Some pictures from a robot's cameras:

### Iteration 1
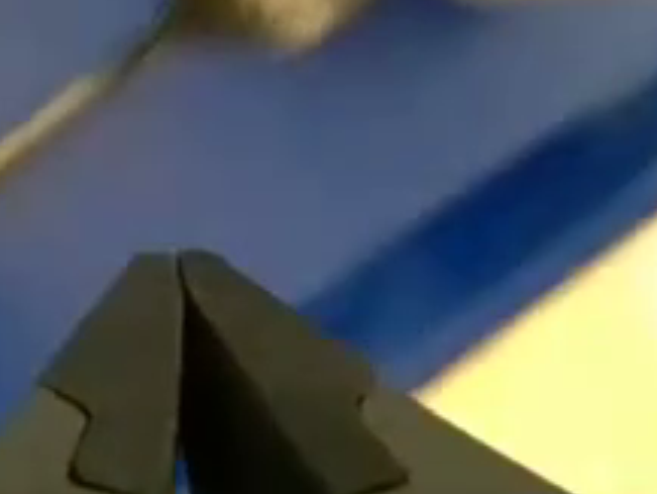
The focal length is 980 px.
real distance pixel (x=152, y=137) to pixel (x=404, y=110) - 0.06 meters
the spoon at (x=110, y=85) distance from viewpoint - 0.18 meters

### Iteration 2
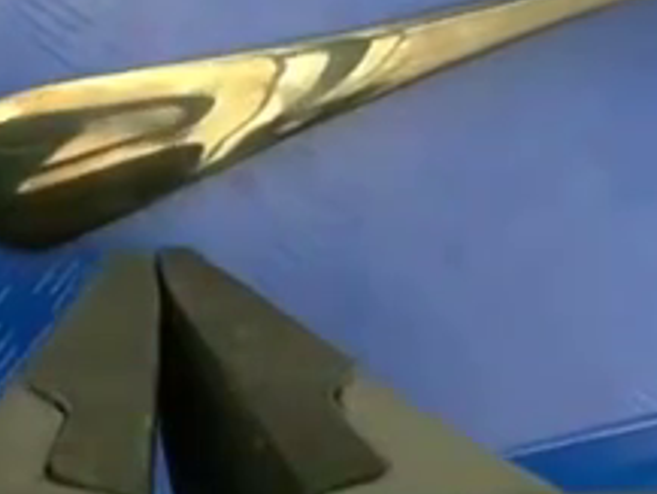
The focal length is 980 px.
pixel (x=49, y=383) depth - 0.07 meters
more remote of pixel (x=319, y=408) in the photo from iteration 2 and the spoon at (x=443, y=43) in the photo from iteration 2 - the spoon at (x=443, y=43) in the photo from iteration 2
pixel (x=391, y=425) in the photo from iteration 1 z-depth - 0.07 meters
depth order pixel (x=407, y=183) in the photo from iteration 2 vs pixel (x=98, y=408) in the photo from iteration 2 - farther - pixel (x=407, y=183) in the photo from iteration 2
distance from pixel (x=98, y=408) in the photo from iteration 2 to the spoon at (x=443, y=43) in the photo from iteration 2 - 0.07 meters
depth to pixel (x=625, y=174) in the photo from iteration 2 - 0.14 meters
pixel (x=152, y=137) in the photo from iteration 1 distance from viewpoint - 0.19 meters
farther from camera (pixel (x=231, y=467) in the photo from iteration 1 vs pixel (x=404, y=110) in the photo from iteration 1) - pixel (x=404, y=110) in the photo from iteration 1
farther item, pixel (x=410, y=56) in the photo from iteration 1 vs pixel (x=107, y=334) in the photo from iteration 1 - pixel (x=410, y=56) in the photo from iteration 1
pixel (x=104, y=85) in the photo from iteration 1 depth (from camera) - 0.18 meters
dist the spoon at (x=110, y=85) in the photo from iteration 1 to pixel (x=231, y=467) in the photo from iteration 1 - 0.12 meters
